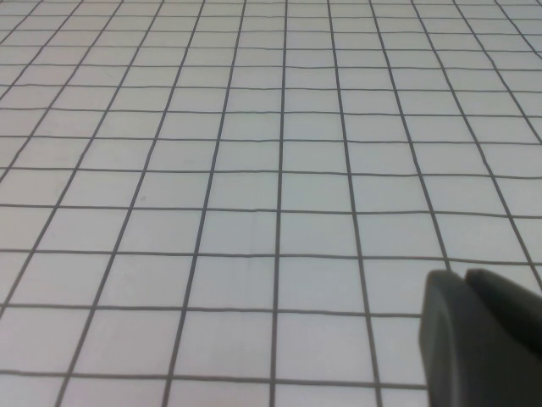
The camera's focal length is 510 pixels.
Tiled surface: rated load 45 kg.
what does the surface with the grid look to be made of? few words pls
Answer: glossy white tiles
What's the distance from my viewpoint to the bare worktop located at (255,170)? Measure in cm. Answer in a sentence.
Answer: Its depth is about 35.4cm.
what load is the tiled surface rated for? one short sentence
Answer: The tiled surface is rated for 45 kg.
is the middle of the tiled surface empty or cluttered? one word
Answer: Empty
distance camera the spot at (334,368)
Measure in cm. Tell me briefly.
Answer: Close to 24.1cm.
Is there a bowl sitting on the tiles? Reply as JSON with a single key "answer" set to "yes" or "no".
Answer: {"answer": "no"}
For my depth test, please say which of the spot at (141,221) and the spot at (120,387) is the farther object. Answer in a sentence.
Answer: The spot at (141,221) is the farther one.
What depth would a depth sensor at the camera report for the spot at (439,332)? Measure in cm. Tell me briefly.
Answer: Estimated at 10.5cm.
